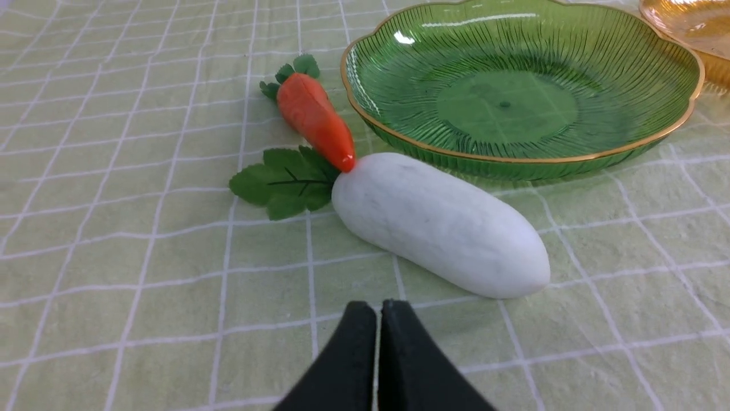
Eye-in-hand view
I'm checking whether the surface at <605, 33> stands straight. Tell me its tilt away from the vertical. 45 degrees
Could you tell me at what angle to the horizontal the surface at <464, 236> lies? 36 degrees
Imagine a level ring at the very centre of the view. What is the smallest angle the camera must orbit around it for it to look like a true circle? 48 degrees
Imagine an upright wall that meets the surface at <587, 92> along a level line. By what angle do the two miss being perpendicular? 7 degrees
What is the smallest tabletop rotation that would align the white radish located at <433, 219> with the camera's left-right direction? 38 degrees
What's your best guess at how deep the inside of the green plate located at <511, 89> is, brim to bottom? 1.5 inches
